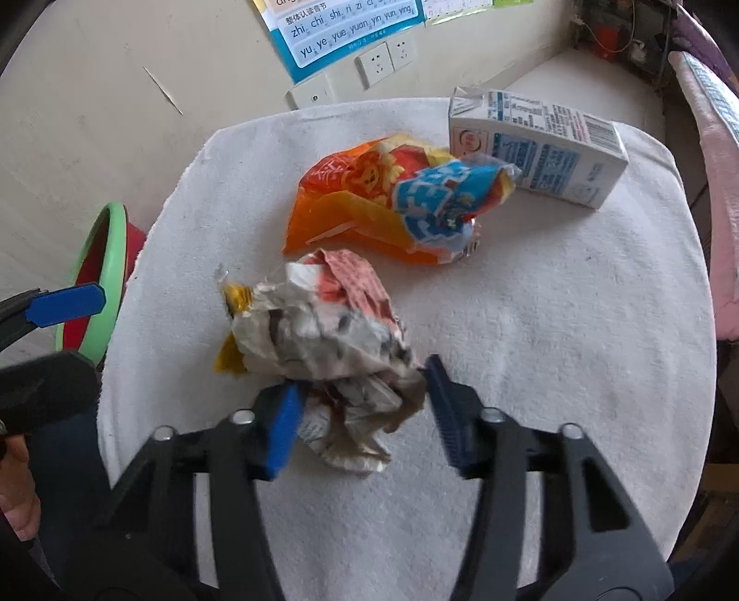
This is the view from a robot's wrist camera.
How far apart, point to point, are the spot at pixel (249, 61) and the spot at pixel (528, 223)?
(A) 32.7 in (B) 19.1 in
B
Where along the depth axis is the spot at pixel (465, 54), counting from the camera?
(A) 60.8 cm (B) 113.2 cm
A
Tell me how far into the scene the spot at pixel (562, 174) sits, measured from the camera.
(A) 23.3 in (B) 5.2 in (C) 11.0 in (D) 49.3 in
B
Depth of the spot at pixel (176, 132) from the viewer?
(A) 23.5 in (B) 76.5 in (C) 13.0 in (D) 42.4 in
C
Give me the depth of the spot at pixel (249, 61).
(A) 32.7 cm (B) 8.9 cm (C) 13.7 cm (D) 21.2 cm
A
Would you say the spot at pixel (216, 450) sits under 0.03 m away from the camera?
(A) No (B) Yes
A
